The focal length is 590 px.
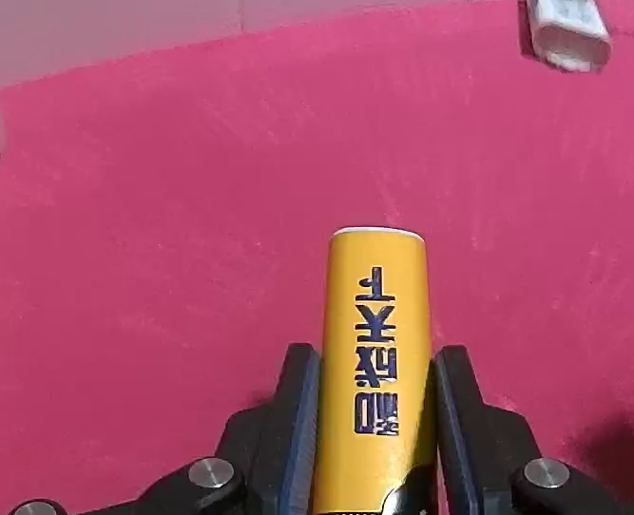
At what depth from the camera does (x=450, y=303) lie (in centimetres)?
22.1

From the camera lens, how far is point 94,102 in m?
0.313

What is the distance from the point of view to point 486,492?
0.072m

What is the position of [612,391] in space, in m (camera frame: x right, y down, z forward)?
(0.108, 0.051, 0.192)

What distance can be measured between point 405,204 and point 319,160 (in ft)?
0.162

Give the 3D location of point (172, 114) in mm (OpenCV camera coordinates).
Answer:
(-79, -76, 304)

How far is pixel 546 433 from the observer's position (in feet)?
0.593

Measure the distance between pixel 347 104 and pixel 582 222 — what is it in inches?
5.59

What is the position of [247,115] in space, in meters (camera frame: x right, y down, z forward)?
(-0.038, -0.075, 0.305)

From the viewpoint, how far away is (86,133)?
0.292 meters

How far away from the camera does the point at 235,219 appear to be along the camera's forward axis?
0.250 metres

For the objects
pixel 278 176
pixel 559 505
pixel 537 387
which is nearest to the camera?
pixel 559 505

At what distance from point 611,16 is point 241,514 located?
507 millimetres

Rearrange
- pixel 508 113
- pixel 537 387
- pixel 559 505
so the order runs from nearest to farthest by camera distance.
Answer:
pixel 559 505 → pixel 537 387 → pixel 508 113

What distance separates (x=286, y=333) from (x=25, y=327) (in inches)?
4.04

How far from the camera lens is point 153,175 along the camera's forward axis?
0.884 feet

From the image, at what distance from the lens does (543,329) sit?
212mm

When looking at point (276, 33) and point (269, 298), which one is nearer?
point (269, 298)

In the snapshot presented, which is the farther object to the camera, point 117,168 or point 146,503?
point 117,168

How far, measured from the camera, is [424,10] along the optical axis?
0.410m

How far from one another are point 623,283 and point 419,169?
110 mm

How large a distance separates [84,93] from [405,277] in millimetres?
273

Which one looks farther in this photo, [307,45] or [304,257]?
[307,45]
